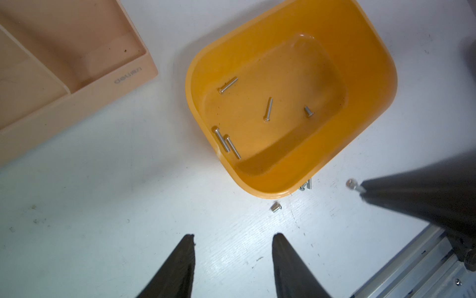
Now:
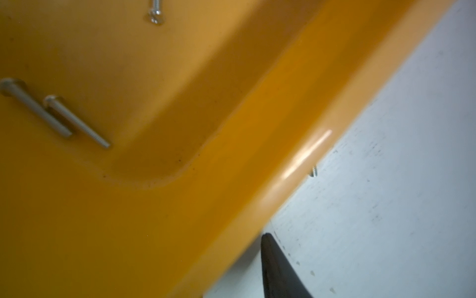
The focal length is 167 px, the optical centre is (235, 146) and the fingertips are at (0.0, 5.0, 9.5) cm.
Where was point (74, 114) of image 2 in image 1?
[231, 144]
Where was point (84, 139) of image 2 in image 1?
[232, 153]
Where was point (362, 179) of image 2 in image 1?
[328, 196]
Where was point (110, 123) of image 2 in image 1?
[242, 150]
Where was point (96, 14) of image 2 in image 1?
[246, 113]
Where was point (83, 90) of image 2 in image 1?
[236, 136]
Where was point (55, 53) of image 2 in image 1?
[231, 122]
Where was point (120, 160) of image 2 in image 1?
[242, 164]
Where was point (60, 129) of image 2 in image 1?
[227, 148]
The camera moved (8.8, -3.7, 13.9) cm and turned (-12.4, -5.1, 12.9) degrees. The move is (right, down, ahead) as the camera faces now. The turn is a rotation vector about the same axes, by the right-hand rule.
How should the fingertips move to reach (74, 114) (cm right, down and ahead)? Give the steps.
Same point in image 1: (231, 144)
Lens distortion: small
Without the rotation = (231, 144) rotated by (12.4, 5.1, -12.9) degrees = (241, 107)
Disparity in x = 241 − 74 = 167 px
Pixels from centre = 241 − 235 = 6 px
Depth = (focal length × move right − pixels from centre × move ahead) / disparity = (167 × 8.8 − 6 × 13.9) / 167 = (1469.6 − 83.4) / 167 = 1386.2 / 167 = 8.3 cm
Right of the camera = (x − centre x) × depth / focal length = (74 − 235) × 8.3 / 167 = -8.0 cm
Down from the camera = (y − centre y) × depth / focal length = (114 − 146) × 8.3 / 167 = -1.6 cm
From the fingertips = (right, down, depth) − fingertips = (-8.0, -1.6, 8.3) − (0.0, 5.0, 9.5) = (-8.0, -6.6, -1.2) cm
Between the fingers? no
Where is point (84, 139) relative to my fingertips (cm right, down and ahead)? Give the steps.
Same point in image 1: (232, 153)
Lens distortion: small
Without the rotation = (232, 153) rotated by (12.4, 5.1, -12.9) degrees = (244, 116)
Disparity in x = 244 − 84 = 160 px
Pixels from centre = 244 − 235 = 9 px
Depth = (focal length × move right − pixels from centre × move ahead) / disparity = (167 × 8.8 − 9 × 13.9) / 160 = (1469.6 − 125.1) / 160 = 1344.5 / 160 = 8.4 cm
Right of the camera = (x − centre x) × depth / focal length = (84 − 235) × 8.4 / 167 = -7.6 cm
Down from the camera = (y − centre y) × depth / focal length = (139 − 146) × 8.4 / 167 = -0.4 cm
From the fingertips = (right, down, depth) − fingertips = (-7.6, -0.4, 8.4) − (0.0, 5.0, 9.5) = (-7.6, -5.4, -1.1) cm
Between the fingers? no
